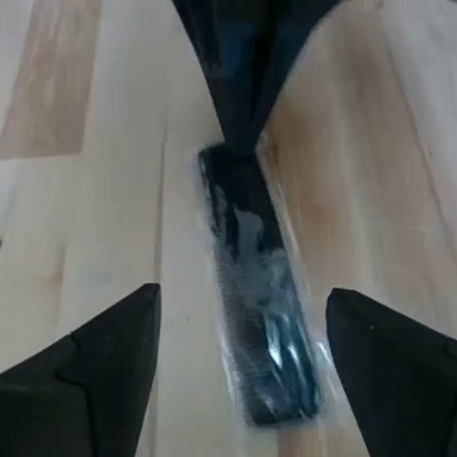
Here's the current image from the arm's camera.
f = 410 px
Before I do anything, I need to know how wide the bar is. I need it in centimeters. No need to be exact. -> About 3 centimeters
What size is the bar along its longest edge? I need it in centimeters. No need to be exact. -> About 12 centimeters
